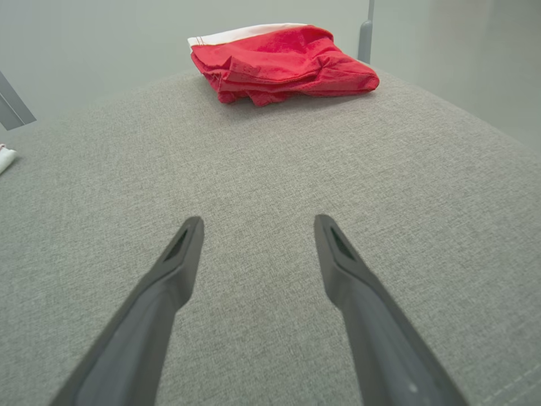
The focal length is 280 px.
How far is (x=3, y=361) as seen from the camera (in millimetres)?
136

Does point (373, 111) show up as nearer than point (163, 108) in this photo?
Yes

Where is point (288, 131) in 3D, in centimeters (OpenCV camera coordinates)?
(1.6, -6.4, 25.0)

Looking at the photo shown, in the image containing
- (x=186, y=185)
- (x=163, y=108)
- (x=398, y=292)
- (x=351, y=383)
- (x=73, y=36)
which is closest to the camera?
(x=351, y=383)

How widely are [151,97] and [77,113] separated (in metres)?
0.106

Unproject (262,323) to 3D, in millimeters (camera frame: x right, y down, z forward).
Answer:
(-4, 63, 146)

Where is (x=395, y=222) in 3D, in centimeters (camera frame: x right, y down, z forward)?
(7.8, 1.2, 18.0)

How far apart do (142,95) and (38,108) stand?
492 mm

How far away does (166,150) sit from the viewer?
24.4 cm

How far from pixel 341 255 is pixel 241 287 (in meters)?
0.086

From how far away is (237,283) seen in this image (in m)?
0.159

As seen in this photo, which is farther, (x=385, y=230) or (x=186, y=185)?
(x=186, y=185)

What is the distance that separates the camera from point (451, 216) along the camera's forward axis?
18.1 cm

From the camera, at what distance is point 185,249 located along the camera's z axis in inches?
3.42

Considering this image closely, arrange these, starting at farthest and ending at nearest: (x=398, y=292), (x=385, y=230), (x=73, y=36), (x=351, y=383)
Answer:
(x=73, y=36)
(x=385, y=230)
(x=398, y=292)
(x=351, y=383)

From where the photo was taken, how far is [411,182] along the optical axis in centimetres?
20.1

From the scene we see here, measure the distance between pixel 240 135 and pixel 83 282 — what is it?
0.547 feet

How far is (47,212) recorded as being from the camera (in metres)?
0.204

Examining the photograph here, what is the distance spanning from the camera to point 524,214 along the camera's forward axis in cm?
18.0

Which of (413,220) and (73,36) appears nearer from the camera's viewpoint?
(413,220)

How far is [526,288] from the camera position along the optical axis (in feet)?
0.495

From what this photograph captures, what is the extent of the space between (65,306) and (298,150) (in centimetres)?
19.4

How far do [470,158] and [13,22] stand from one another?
0.811m
